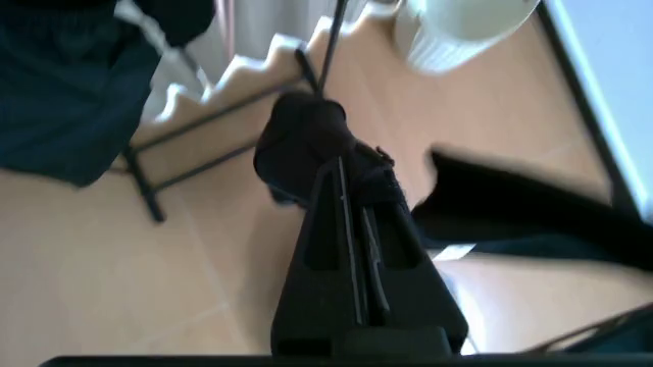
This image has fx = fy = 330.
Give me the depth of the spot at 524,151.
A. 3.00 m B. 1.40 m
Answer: B
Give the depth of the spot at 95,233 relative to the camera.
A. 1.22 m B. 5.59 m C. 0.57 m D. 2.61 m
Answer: A
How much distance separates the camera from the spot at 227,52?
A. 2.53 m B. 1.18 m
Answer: B
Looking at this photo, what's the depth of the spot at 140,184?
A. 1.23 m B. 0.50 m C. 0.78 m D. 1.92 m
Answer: A
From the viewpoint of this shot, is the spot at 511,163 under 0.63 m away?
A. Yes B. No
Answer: B
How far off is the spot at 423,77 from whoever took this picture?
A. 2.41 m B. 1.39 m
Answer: B
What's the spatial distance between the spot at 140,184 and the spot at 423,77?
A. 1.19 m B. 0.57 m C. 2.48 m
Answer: A
